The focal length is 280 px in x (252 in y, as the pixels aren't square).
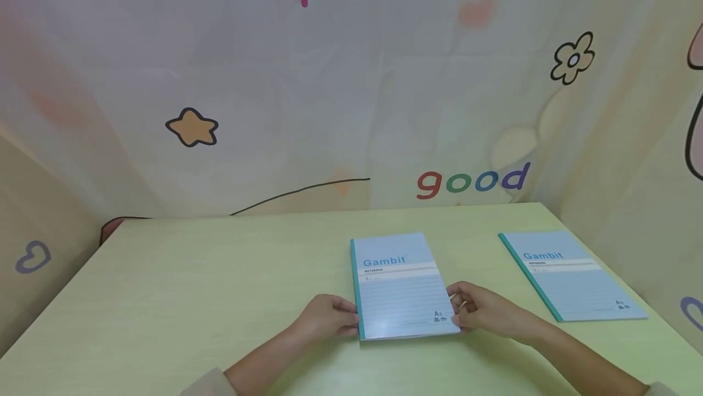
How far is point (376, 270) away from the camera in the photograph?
0.494m

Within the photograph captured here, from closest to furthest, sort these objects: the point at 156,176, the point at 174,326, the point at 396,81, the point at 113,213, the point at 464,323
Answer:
the point at 464,323, the point at 174,326, the point at 396,81, the point at 156,176, the point at 113,213

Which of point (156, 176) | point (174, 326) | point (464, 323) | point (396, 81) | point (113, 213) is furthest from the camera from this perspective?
point (113, 213)

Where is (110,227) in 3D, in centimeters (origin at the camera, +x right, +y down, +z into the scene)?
(-54.2, 7.2, 64.5)

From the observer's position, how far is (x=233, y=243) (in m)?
0.593

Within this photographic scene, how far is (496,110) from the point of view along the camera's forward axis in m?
0.562

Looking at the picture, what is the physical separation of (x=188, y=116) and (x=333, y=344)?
1.585 feet

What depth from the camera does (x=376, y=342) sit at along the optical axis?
0.418 m

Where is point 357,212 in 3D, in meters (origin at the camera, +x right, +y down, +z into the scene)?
(0.025, 0.036, 0.664)

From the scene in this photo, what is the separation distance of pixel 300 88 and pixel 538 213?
608 millimetres

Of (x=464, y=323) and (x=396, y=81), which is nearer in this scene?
(x=464, y=323)

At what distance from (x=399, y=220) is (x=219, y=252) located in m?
0.397

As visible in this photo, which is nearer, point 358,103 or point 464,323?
point 464,323

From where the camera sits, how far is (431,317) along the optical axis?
41.9 cm

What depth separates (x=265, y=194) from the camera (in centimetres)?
64.0

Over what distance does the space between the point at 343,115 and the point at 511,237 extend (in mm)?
447

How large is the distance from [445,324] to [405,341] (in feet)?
0.212

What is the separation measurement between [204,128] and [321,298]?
0.394 meters

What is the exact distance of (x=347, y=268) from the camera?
0.563 meters

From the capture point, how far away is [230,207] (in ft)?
2.144

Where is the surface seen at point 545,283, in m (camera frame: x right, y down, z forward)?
(0.350, 0.166, 0.498)

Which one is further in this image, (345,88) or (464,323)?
(345,88)

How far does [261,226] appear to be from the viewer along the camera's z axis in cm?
63.5
